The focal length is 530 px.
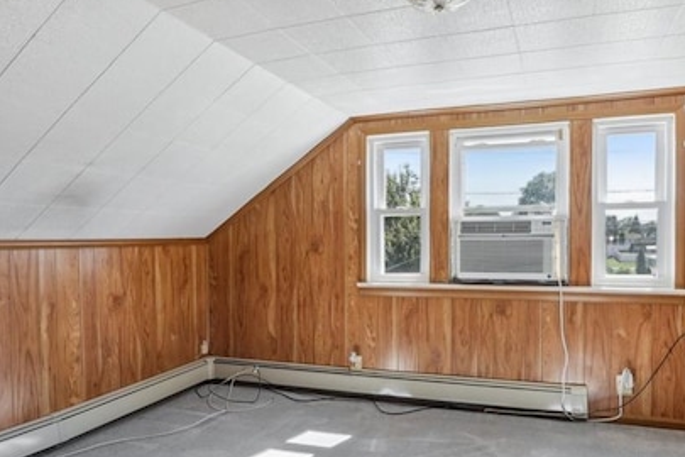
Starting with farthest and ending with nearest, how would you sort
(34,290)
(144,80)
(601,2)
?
(34,290) → (144,80) → (601,2)

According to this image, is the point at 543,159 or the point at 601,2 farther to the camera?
the point at 543,159

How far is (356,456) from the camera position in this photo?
9.35 ft

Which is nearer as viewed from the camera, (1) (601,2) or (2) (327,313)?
(1) (601,2)

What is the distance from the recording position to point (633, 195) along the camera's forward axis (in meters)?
3.31

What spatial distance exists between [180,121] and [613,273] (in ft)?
9.25

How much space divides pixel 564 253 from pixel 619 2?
1805 mm

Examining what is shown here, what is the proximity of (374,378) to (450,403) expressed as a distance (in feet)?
1.93

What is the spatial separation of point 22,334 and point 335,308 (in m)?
1.98

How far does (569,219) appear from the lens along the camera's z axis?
11.2ft

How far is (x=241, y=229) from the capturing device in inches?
175

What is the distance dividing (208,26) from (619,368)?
304 centimetres

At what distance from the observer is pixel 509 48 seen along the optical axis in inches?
99.4

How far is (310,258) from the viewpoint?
4.16 metres

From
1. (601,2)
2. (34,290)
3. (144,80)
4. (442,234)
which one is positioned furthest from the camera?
(442,234)

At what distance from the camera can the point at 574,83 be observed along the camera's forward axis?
3.07 m

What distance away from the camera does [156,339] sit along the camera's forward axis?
13.2ft

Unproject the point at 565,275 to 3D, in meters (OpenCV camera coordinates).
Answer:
(1.50, 0.31, 3.41)

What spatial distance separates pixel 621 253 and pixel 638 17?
1695mm

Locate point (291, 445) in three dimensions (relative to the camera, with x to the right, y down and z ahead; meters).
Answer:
(-0.28, 1.25, 3.02)

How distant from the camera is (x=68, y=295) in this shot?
338 cm

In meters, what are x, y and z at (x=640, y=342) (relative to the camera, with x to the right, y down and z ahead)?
(1.90, 0.73, 3.17)
